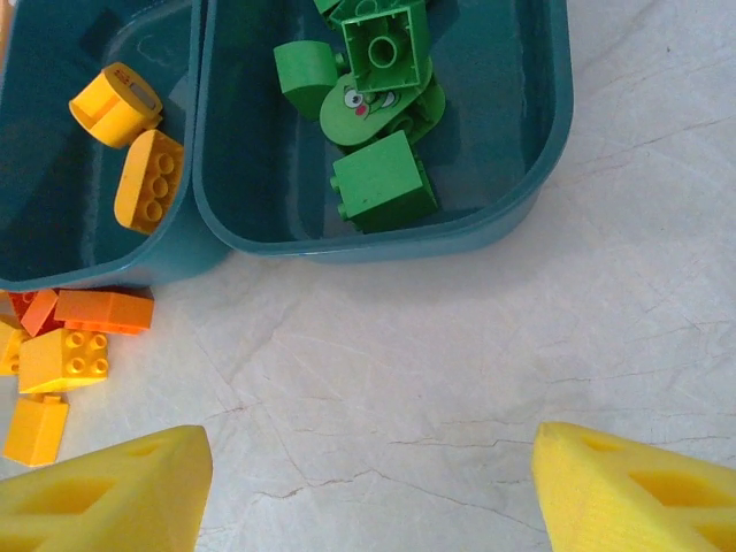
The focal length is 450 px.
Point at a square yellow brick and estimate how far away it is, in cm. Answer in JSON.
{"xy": [64, 359], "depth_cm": 27.1}
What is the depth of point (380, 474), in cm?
21.6
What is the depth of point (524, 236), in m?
0.214
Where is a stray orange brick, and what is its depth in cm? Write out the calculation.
Position in the image: (93, 311)
Opposite edges: (56, 306), (151, 317)
Span in the image = sqrt((151 - 56)^2 + (317 - 306)^2) = 96 px
Physical span: about 5.7 cm
Depth = focal length * physical span / span in the image = 450 * 5.7 / 96 = 26.7 cm
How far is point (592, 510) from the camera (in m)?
0.070
